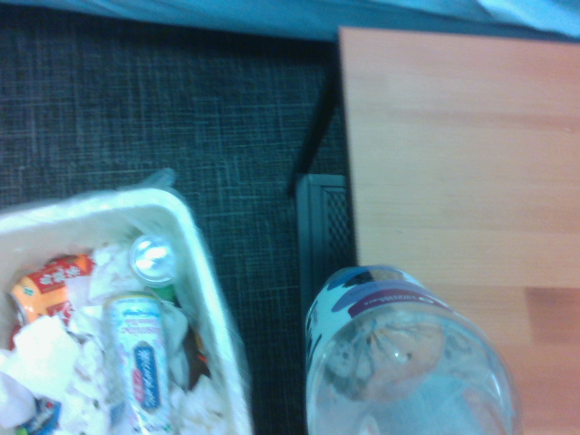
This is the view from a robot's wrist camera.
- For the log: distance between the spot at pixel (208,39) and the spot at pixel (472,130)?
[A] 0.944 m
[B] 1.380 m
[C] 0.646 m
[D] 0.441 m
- [C] 0.646 m
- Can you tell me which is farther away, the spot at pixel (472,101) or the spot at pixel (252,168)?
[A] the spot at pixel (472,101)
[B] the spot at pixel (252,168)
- [B] the spot at pixel (252,168)
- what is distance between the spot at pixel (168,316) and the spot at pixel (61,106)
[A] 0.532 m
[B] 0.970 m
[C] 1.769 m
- [A] 0.532 m
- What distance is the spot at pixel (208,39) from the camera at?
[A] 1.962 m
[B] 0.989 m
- [B] 0.989 m
